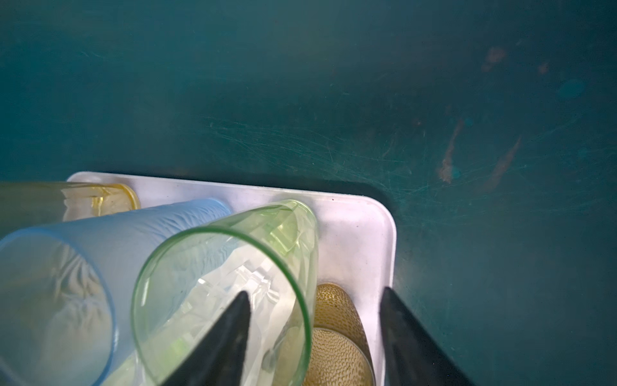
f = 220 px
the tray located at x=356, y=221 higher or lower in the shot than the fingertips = higher
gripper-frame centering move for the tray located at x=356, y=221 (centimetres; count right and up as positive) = 5.0, -4.9
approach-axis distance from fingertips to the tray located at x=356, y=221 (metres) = 0.117
